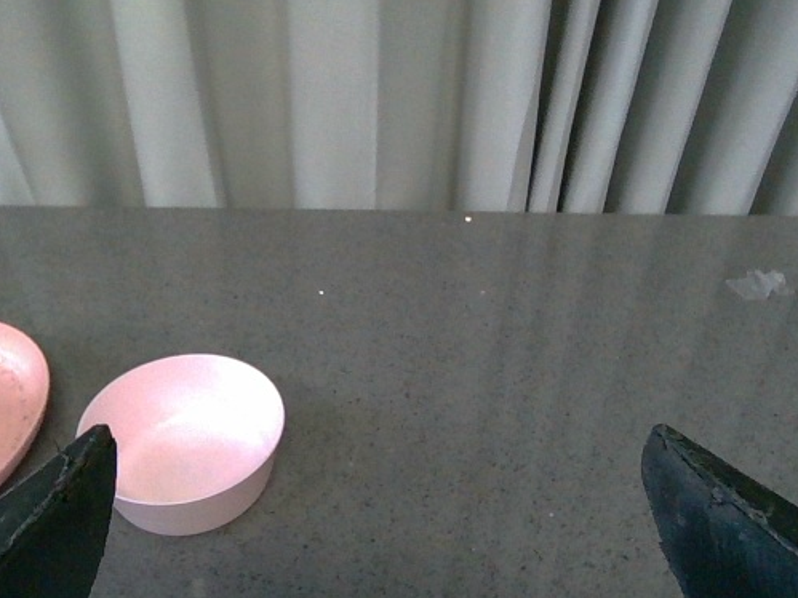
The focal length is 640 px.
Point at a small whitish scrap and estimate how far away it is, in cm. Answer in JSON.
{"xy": [758, 283], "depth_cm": 60.0}
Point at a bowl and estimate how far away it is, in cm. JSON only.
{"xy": [192, 419], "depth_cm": 44.2}
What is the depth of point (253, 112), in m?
0.696
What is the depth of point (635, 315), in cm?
55.4
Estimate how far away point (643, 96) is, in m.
0.640
